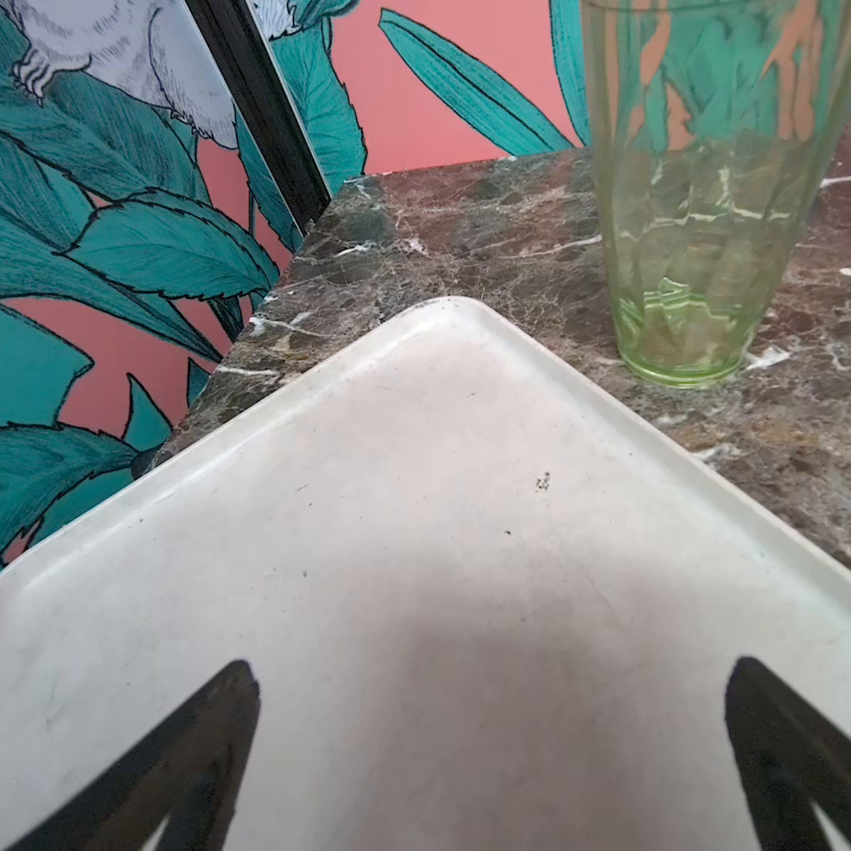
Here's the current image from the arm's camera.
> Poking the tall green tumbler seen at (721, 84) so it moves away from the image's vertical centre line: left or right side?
Left
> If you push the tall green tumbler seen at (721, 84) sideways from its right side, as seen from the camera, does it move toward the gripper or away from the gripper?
Toward the gripper
